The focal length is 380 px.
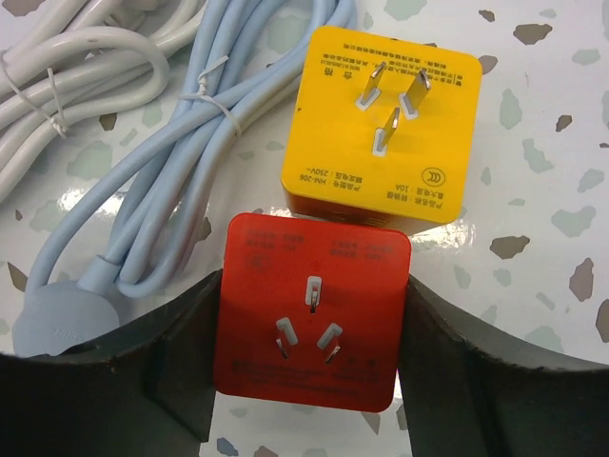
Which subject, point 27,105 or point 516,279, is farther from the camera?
point 516,279

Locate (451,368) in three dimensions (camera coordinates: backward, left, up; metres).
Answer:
(-0.080, -0.030, -0.029)

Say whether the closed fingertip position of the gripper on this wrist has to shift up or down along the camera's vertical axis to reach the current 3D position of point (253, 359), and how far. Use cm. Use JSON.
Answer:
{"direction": "down", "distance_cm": 2.3}

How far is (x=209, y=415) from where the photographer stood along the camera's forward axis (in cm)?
11.9

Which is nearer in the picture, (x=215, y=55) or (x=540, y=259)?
(x=215, y=55)

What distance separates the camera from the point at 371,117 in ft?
0.405

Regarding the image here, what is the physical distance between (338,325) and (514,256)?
111 millimetres

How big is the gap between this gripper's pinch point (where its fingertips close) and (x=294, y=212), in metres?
0.035

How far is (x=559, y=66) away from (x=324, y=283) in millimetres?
171

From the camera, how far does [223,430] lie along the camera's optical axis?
17.7 cm

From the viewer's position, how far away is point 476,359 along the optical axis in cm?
6.8

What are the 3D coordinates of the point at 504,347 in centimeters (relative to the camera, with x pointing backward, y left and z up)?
(-7.4, -3.9, -2.3)

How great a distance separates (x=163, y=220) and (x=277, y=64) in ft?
0.275

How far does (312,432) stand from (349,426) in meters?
0.018

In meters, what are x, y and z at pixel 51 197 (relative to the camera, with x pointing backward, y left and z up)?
(-0.182, 0.128, 0.018)

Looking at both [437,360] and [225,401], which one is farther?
[225,401]

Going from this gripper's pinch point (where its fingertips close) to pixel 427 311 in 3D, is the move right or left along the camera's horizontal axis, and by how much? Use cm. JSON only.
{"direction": "right", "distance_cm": 3.3}

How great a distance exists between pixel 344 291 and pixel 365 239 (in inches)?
0.72

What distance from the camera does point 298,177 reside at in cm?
12.1

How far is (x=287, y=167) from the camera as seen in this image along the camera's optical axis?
0.399 feet

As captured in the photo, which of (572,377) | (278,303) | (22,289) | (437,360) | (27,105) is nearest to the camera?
(572,377)

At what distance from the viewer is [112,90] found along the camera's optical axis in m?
0.177

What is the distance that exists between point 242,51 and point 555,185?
16.5cm

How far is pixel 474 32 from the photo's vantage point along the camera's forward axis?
0.187 m

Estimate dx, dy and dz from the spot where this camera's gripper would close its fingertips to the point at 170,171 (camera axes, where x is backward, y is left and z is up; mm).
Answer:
(-7, 58, 44)

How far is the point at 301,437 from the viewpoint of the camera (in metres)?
0.178

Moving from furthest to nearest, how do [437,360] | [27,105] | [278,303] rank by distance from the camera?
1. [27,105]
2. [278,303]
3. [437,360]
